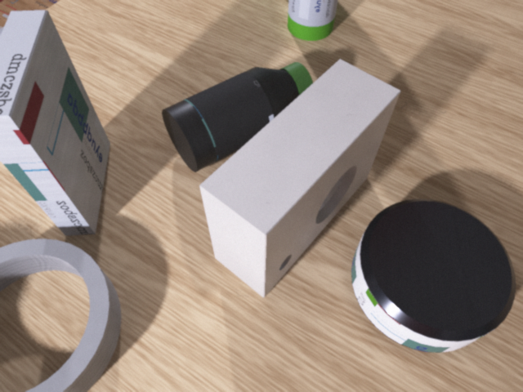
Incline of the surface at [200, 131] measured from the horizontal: 40 deg
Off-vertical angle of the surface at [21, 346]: 90 deg
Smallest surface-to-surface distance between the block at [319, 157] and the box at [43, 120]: 8.2 centimetres
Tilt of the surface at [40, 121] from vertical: 0 deg
